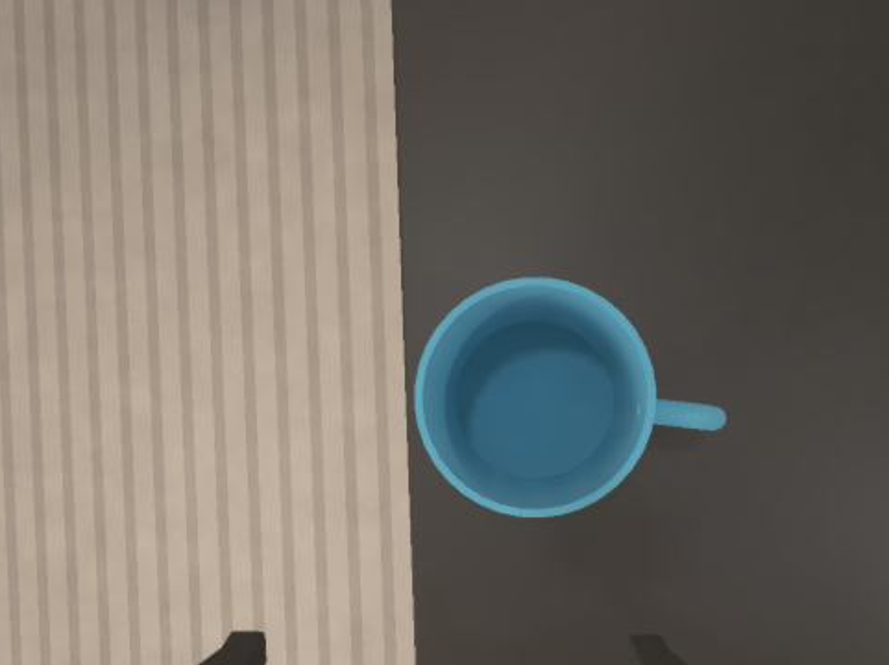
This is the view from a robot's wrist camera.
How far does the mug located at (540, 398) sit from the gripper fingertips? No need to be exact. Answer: Distance from the fingertips to the mug located at (540, 398): 0.20 meters.
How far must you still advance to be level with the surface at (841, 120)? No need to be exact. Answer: Measured along the approach axis, the fingertips are short of the surface at (841, 120) by 0.20 meters.
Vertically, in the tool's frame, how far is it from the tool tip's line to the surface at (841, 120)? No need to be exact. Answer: On the wrist cam picture, the surface at (841, 120) is away from where the fingers aim, vertically, by 0.17 meters up.
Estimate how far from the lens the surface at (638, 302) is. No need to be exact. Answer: Along the camera's viewing axis, the surface at (638, 302) is 0.34 meters out.
